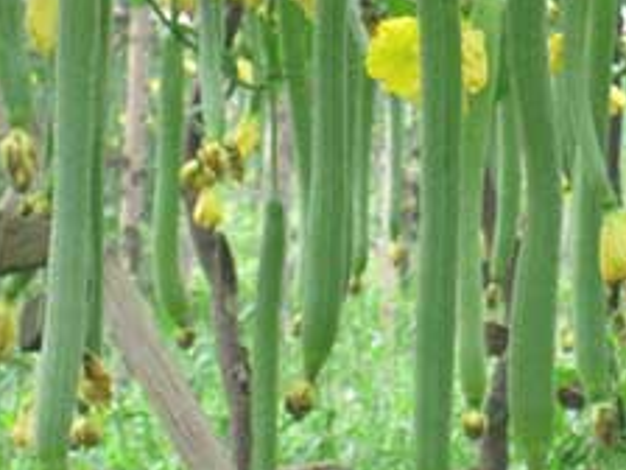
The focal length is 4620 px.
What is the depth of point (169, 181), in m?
5.110
